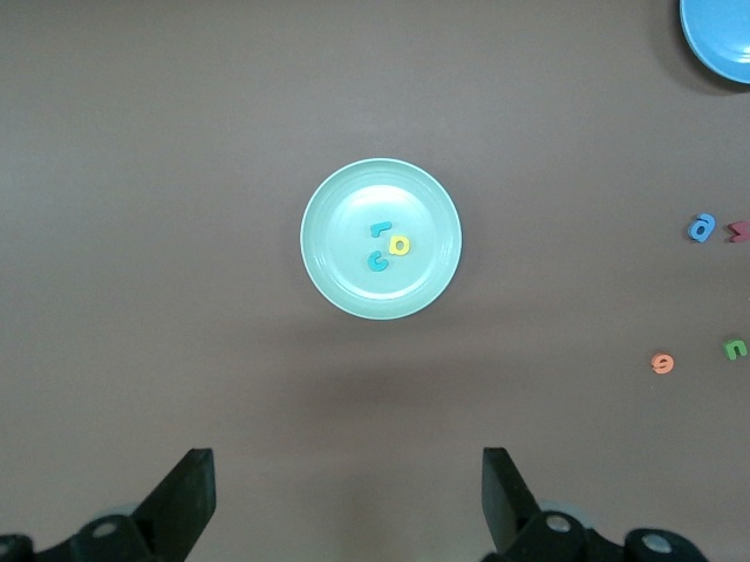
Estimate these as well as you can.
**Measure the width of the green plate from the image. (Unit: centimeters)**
19.7

